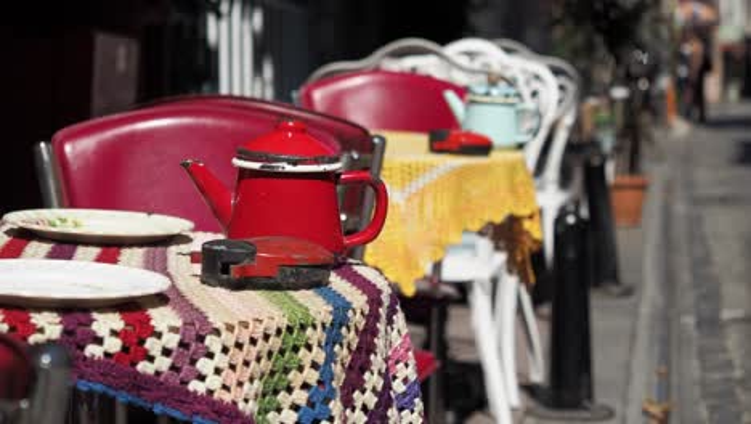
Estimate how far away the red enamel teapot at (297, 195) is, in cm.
252.7
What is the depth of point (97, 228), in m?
2.773
